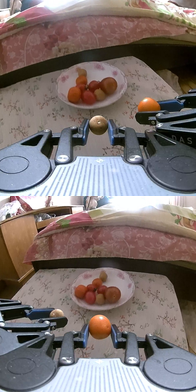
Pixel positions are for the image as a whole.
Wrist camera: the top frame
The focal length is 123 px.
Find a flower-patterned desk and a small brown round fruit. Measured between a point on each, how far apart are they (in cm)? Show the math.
Flower-patterned desk: pixel (23, 104), depth ≈ 28.9 cm
Small brown round fruit: pixel (98, 127), depth ≈ 14.3 cm
Gap across the image ≈ 21.0 cm
Depth gap = 28.9 − 14.3 = 14.6 cm
Straight-line distance = √(gap across the image² + depth gap²) = √(21.0² + 14.6²) = 25.6 cm
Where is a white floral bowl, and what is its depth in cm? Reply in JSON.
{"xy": [121, 81], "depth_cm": 31.9}
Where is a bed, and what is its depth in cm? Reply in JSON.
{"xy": [83, 32], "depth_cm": 36.0}
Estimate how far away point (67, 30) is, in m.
0.341
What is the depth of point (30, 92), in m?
0.324
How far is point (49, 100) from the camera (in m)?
0.305
